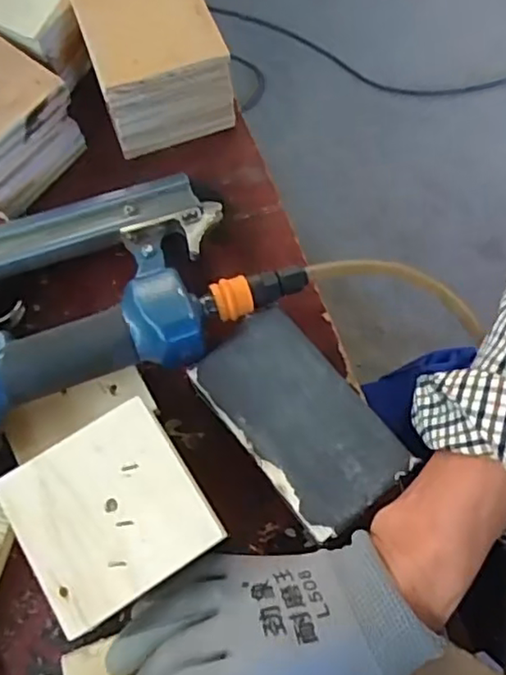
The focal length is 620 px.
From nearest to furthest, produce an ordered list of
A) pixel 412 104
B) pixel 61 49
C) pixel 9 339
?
pixel 9 339, pixel 61 49, pixel 412 104

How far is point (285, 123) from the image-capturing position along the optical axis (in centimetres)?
126.1

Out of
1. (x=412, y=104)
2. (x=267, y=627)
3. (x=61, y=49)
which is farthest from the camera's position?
(x=412, y=104)

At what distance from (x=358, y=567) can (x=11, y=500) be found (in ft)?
0.62

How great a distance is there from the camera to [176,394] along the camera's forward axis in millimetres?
422

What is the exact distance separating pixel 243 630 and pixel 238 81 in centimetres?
116.6

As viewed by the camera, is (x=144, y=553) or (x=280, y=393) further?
(x=280, y=393)

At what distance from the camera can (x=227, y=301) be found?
1.320ft

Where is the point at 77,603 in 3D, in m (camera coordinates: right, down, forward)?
(-0.088, 0.133, 0.315)

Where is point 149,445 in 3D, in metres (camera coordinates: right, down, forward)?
(-0.057, 0.059, 0.342)

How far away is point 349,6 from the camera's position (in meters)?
1.46

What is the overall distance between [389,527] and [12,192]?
1.101 feet

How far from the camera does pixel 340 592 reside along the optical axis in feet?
1.06

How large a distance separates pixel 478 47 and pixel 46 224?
151.5 cm

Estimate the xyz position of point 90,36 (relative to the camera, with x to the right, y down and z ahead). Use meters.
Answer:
(-0.108, -0.200, 0.410)

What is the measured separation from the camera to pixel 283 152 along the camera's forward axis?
1.26 m

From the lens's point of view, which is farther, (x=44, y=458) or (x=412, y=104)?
(x=412, y=104)

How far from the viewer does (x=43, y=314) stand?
17.44 inches

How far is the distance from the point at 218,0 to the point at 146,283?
3.785ft

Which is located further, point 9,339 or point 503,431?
point 9,339

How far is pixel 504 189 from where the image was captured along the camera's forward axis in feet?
4.14

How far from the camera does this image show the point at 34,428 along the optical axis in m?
0.40

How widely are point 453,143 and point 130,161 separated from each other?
38.42 inches
